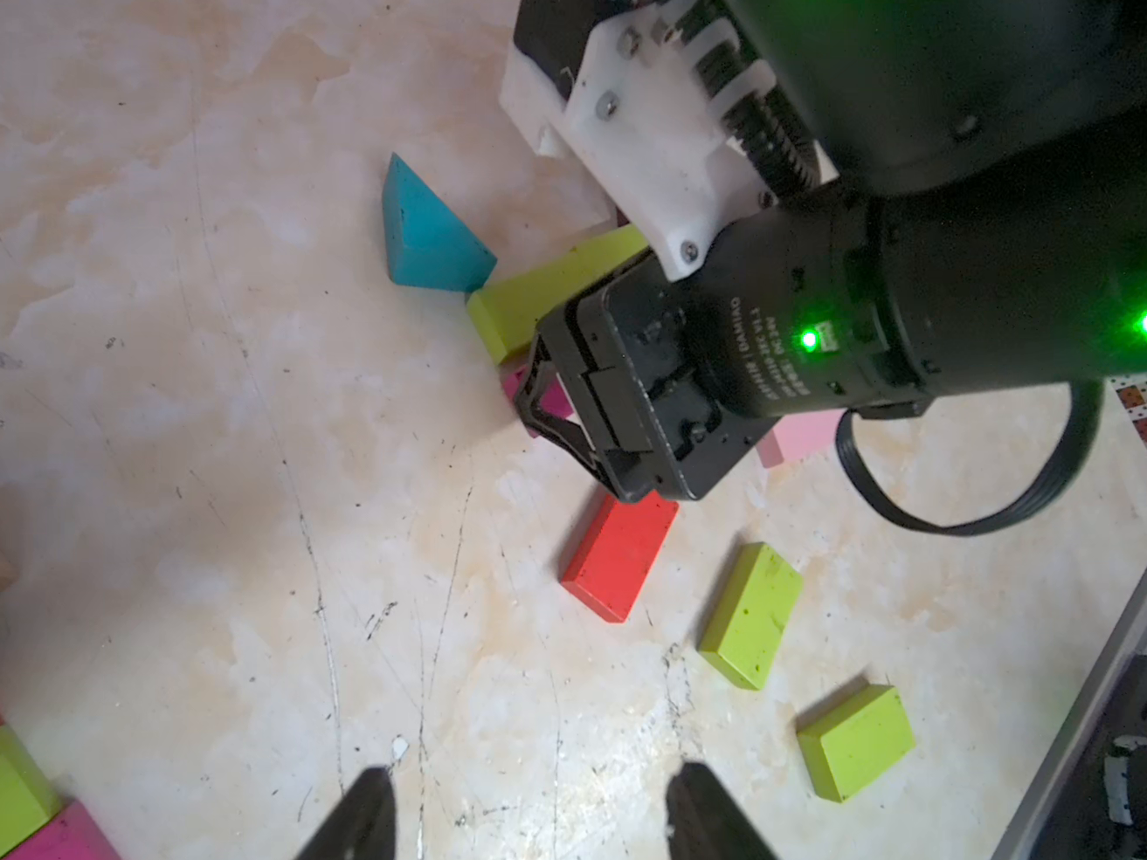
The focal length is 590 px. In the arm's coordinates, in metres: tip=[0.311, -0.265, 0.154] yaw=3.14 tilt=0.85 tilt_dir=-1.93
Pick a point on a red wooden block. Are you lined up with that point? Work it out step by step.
Red wooden block: at (606, 571)
Spot straight below the gripper: (391, 727)
Offset right in the image ≈ 0.084 m
Offset up in the image ≈ 0.056 m
Image right, in the arm's axes = (cos(yaw), sin(yaw)) = (cos(3.14), sin(3.14)) = (-1.000, 0.002)
Image up, in the arm's axes = (-sin(yaw), cos(yaw)) = (-0.002, -1.000)
Move = offset right * image right + offset up * image up = 0.084 * (-1.000, 0.002) + 0.056 * (-0.002, -1.000) = (-0.084, -0.056) m
New position = tip + move = (0.311, -0.265) + (-0.084, -0.056) = (0.227, -0.321) m
Length of the move = sqrt((-0.084)^2 + (-0.056)^2) = 0.101 m
Lined up (within 0.02 m)? 0.101 >= 0.02, so no
